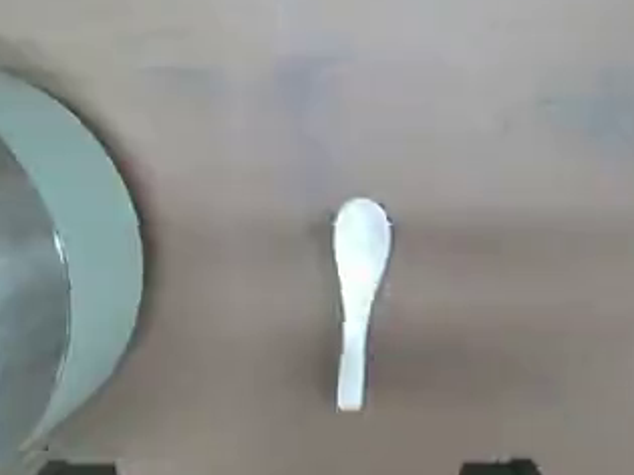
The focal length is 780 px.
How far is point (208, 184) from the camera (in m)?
0.516
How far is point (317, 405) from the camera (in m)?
0.536
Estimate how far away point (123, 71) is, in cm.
50.7
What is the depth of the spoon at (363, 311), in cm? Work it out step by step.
Physical size ~ 14.4 cm
Edge pixels: (363, 198), (363, 407)
Size in the image = 407 - 198 = 209 px
Distance = focal length * physical size / size in the image = 780 * 14.4 / 209 = 53.7 cm
